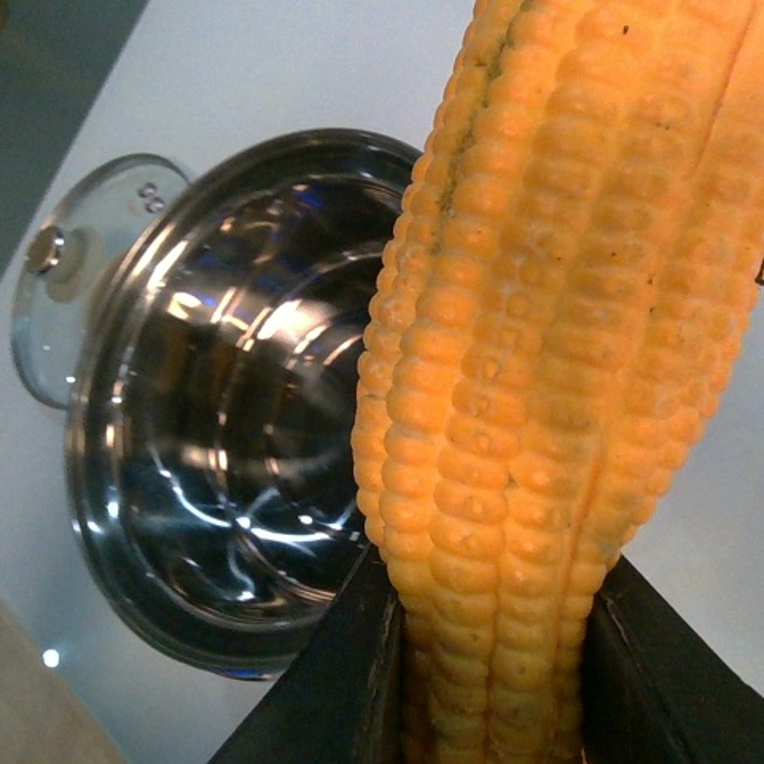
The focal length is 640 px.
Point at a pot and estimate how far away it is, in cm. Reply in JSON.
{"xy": [228, 430], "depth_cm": 38.5}
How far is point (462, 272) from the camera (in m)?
0.072
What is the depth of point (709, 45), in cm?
6.6
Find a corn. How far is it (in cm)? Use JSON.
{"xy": [559, 349], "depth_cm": 6.9}
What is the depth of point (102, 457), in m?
0.329
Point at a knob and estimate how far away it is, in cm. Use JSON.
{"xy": [45, 249], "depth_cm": 52.5}
